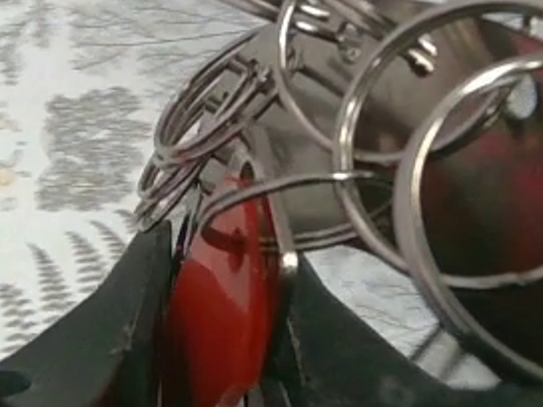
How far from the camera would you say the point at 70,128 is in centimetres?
37.0

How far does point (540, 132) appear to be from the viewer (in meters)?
0.119

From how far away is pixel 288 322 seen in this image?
0.095 meters

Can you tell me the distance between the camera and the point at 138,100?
0.390m

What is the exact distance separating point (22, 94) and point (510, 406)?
360 millimetres

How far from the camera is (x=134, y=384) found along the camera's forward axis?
0.075 meters

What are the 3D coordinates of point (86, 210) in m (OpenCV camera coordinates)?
(-0.087, 0.003, 0.363)

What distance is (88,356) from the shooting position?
0.274 feet

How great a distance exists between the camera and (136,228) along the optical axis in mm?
371

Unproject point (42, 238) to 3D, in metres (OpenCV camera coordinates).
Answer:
(-0.104, 0.016, 0.351)

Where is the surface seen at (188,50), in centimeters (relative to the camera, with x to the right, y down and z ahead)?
(-4.5, -8.2, 41.1)

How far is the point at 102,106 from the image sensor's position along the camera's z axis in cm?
38.1

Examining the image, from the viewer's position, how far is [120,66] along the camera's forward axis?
15.41 inches
